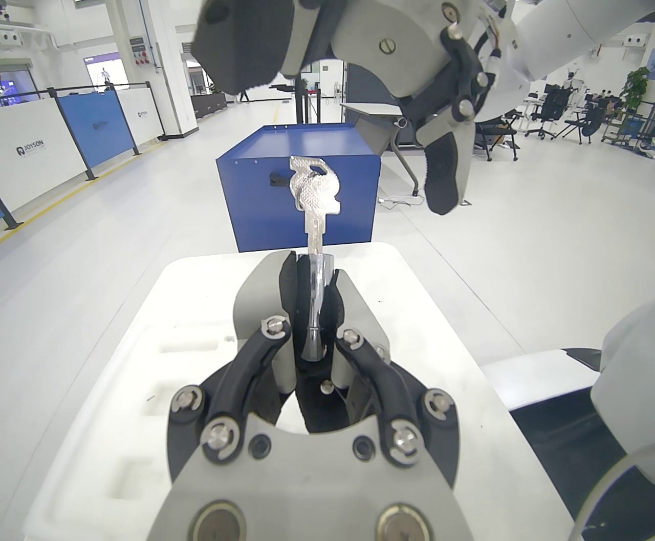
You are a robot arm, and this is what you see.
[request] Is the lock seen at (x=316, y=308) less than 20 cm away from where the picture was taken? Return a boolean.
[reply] true
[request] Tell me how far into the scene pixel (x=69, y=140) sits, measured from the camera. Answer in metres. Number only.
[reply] 2.938
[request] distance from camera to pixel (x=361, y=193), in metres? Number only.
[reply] 0.635
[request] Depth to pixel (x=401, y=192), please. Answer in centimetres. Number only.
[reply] 255.8
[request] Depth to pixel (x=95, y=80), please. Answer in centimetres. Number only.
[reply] 398.6
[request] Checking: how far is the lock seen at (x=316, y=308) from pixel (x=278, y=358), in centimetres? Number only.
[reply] 3.4
